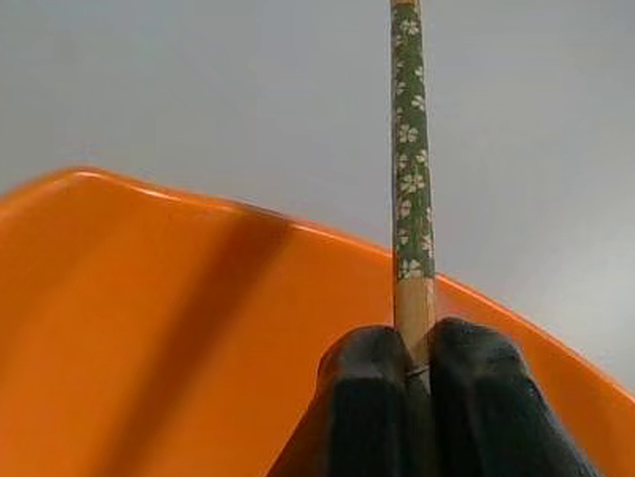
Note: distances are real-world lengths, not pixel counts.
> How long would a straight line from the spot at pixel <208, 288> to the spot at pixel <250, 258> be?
1.1 cm
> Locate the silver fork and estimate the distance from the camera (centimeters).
no silver fork visible
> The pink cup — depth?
no pink cup visible
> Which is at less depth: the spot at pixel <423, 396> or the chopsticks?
the spot at pixel <423, 396>
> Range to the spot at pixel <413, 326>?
9.6 cm
